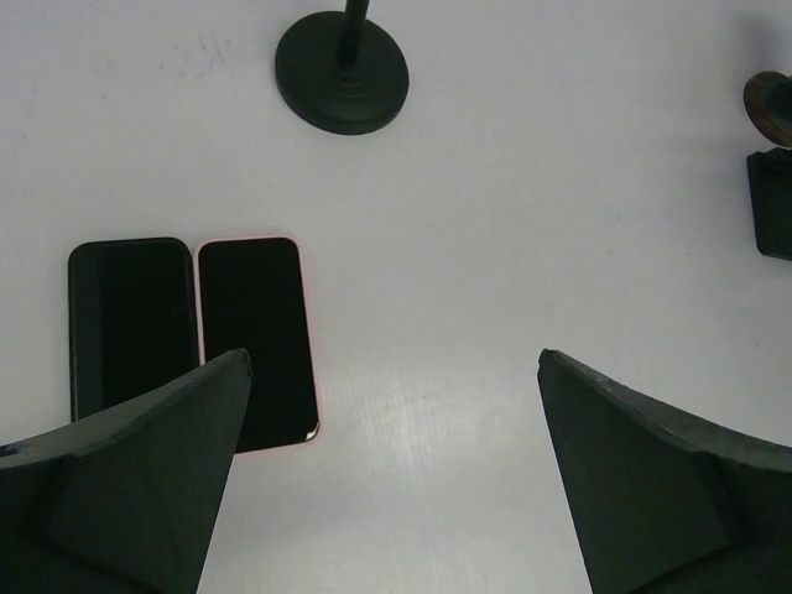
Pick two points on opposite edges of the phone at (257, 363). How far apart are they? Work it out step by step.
Physical size ≈ 14.4 cm
Opposite edges: (242, 239), (267, 446)
Size in the image = √((267 − 242)² + (446 − 239)²) = 209 px
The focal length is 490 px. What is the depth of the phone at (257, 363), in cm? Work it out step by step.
Distance from the camera = focal length × physical size ÷ size in the image = 490 × 14.4 ÷ 209 = 33.8 cm
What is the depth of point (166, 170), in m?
0.354
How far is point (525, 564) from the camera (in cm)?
34.5
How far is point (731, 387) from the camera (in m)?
0.422
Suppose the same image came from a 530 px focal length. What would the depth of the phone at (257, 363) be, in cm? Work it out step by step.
Distance from the camera = focal length × physical size ÷ size in the image = 530 × 14.4 ÷ 209 = 36.5 cm
